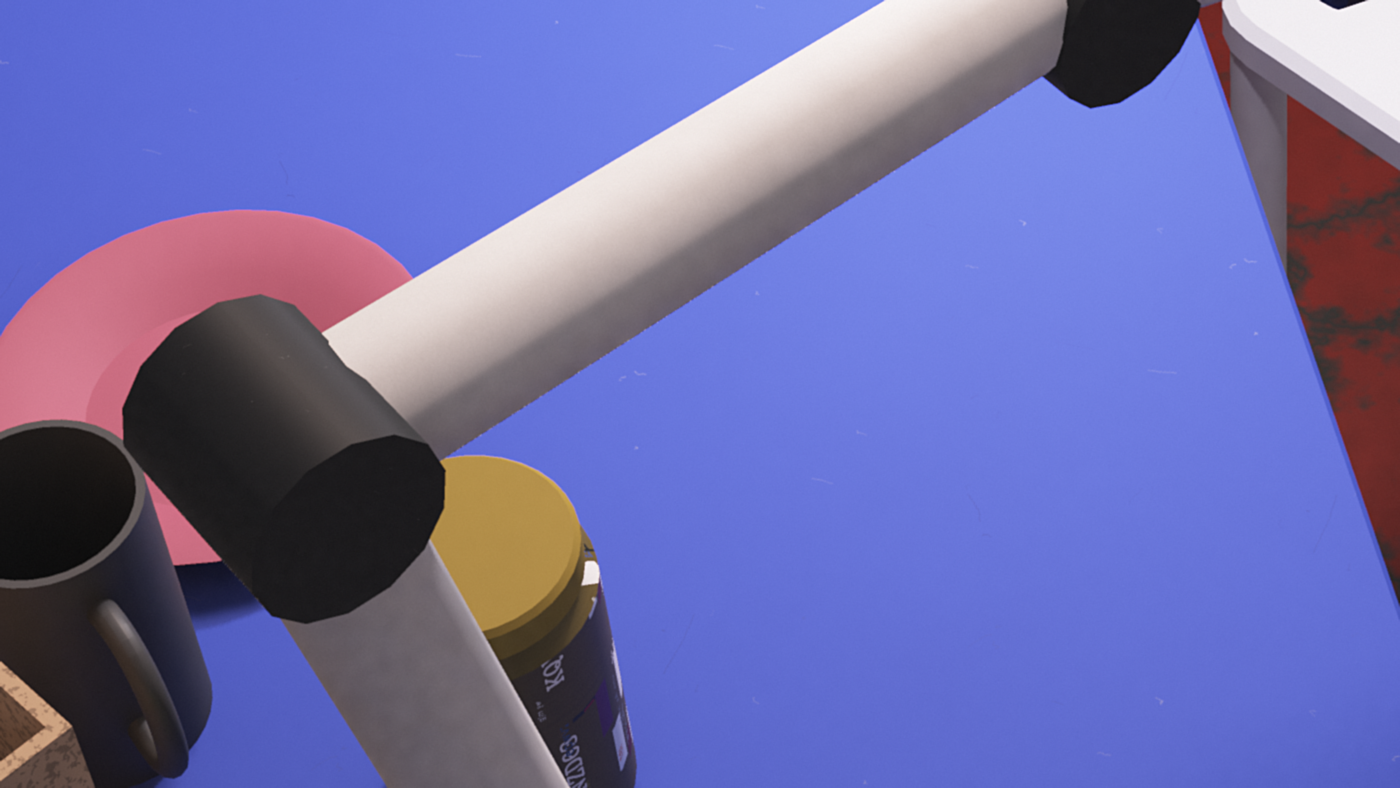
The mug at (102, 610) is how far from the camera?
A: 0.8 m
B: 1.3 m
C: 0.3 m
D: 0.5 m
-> B
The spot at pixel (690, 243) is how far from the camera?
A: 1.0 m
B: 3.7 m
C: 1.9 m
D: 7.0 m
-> A
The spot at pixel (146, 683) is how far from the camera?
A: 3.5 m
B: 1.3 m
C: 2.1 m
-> B
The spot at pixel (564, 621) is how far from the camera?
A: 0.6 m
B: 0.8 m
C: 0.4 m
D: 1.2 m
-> D
